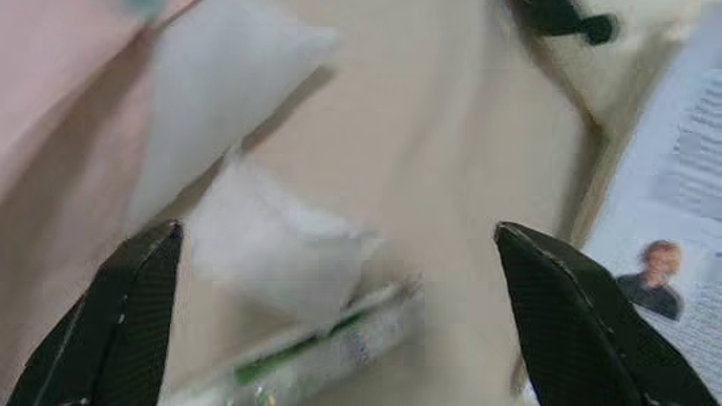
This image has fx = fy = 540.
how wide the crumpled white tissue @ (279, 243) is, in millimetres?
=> approx. 63 millimetres
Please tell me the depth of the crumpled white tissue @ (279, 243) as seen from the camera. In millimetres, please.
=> approx. 289 millimetres
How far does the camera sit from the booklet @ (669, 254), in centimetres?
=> approx. 25.0 centimetres
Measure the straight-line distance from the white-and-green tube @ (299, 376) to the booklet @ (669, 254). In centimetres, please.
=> approx. 18.3 centimetres
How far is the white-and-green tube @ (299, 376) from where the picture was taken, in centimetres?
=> approx. 25.9 centimetres
